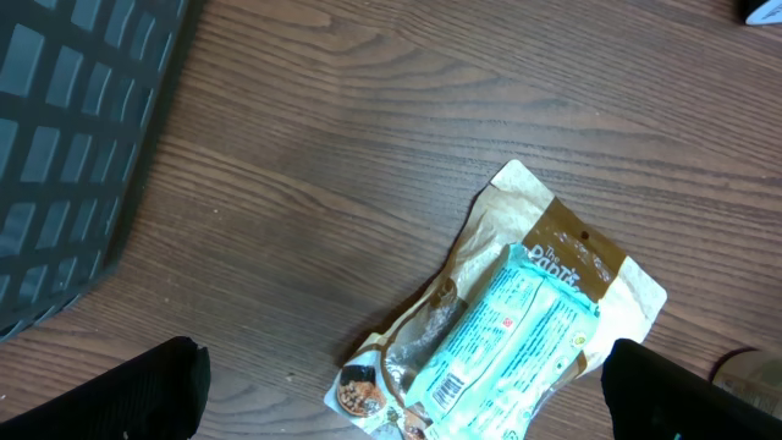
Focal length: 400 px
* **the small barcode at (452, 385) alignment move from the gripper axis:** right 3.9 cm / down 13.5 cm
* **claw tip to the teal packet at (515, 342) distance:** 18.1 cm
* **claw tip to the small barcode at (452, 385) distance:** 18.0 cm
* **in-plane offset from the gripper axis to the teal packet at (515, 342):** right 7.8 cm / down 10.8 cm
